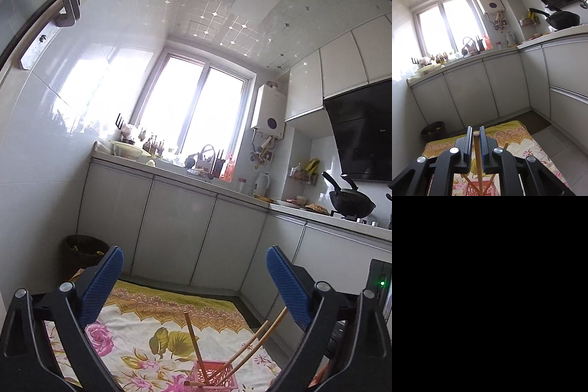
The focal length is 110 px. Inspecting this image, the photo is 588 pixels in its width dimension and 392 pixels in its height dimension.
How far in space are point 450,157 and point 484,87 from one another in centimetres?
101.6

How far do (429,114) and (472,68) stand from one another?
0.68 meters

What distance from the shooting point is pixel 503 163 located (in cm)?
6.2

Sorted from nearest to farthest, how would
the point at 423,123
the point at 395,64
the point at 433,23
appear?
the point at 395,64, the point at 423,123, the point at 433,23

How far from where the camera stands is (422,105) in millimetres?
978

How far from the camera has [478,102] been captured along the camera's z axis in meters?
1.09

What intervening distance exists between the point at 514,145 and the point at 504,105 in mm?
735

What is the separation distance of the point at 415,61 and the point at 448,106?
836 millimetres

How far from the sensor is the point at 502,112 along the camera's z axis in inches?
46.75

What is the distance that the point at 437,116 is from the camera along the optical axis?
104.5 cm

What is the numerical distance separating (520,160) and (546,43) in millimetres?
790

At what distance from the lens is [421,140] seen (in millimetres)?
797

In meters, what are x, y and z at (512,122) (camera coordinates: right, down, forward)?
(0.138, 0.143, 0.627)

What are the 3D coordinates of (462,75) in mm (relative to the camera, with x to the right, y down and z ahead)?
(-266, -217, 997)

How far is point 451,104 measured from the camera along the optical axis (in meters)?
1.04

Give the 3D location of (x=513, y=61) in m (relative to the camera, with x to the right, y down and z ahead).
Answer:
(0.251, -0.381, 1.058)

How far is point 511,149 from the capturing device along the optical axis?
425 mm

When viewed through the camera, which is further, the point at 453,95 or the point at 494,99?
the point at 494,99

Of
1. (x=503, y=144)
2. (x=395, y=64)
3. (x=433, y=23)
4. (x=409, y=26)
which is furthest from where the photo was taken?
(x=433, y=23)

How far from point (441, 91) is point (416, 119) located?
0.39 metres

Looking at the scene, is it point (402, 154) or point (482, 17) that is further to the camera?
point (482, 17)

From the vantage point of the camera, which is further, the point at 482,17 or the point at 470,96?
the point at 482,17

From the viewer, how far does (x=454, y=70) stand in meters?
0.97
